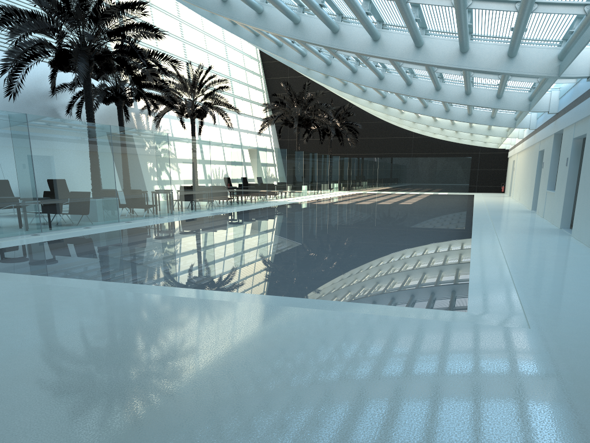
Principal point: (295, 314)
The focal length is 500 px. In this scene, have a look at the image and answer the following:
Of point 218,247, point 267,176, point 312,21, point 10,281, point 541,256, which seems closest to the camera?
point 10,281

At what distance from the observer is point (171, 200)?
16947 mm

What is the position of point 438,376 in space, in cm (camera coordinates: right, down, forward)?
(100, 43, 353)

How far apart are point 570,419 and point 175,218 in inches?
587

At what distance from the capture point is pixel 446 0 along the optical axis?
313 inches

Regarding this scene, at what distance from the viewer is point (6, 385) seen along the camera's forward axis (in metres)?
3.36

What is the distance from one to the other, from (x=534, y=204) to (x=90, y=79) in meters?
16.6

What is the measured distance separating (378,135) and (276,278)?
122ft

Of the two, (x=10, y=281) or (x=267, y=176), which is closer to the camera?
(x=10, y=281)

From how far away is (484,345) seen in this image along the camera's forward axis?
4171 millimetres

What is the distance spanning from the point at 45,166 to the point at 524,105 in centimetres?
1395

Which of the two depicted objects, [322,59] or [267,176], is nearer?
[322,59]

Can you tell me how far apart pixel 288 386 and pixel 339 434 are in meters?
0.69

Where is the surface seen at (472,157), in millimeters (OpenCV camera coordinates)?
(13768, -12212, 39035)

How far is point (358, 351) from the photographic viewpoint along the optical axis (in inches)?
158

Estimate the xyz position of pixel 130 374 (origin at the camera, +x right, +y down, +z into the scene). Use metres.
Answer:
(-1.17, 0.42, 3.56)

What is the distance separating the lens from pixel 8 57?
13.1 metres

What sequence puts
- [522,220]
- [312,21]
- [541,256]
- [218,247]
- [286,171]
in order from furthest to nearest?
[286,171] > [522,220] > [312,21] > [218,247] > [541,256]

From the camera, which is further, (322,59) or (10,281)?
(322,59)

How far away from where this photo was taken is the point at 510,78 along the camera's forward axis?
1315cm

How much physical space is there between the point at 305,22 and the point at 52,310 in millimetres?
9547

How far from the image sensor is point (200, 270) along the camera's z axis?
7595mm

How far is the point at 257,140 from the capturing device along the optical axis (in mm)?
39429
